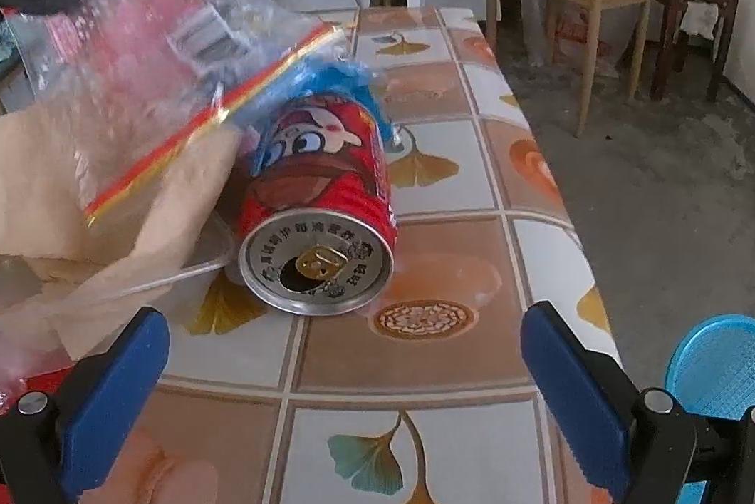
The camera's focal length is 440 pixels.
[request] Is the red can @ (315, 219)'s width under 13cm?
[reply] yep
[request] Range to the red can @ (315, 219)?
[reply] 15.2cm
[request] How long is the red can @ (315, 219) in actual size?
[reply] 9.9cm
